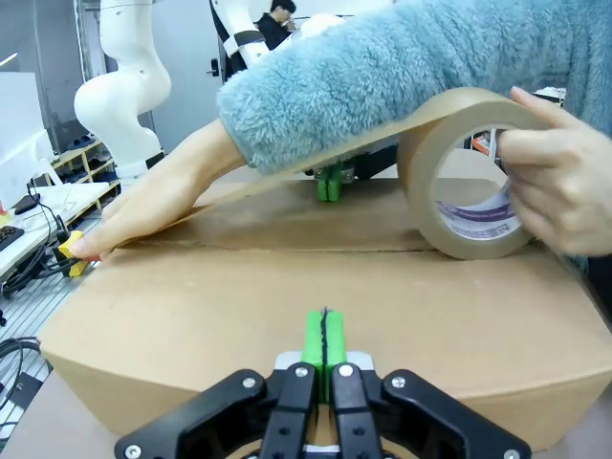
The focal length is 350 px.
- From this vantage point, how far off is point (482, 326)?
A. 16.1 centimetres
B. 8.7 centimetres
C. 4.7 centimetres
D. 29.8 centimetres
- A.
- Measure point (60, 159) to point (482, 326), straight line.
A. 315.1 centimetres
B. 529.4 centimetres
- A.
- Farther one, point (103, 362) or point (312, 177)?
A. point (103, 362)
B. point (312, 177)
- B.
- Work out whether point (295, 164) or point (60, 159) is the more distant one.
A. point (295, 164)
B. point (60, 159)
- B.
